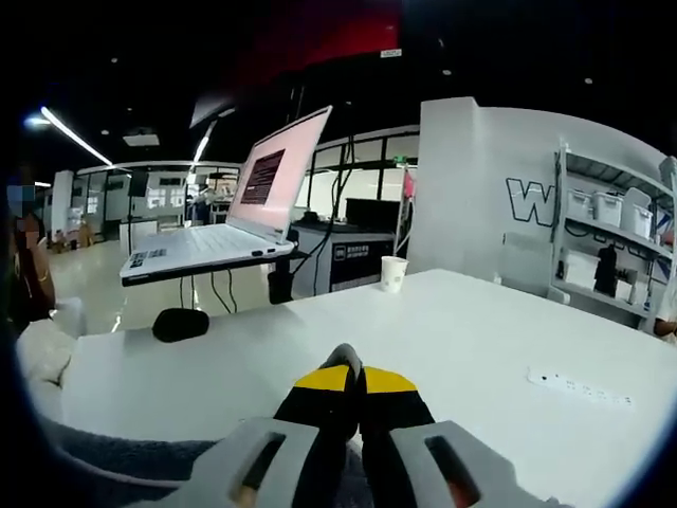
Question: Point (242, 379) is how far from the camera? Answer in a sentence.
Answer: The depth is 209 mm.

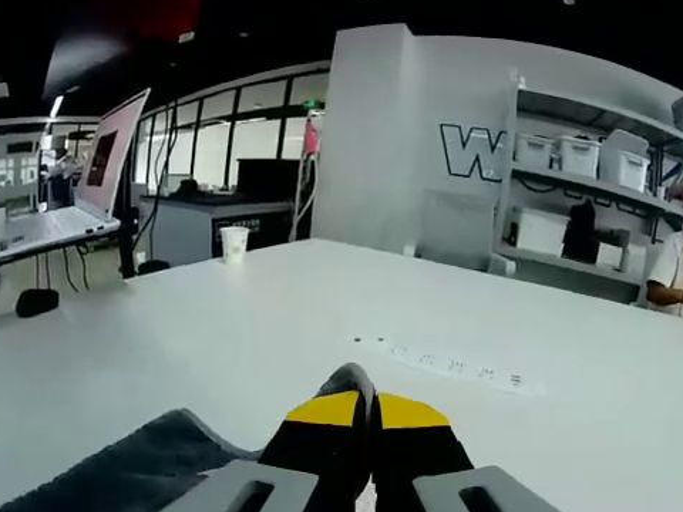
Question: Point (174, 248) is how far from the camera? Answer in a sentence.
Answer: The depth is 2292 mm.

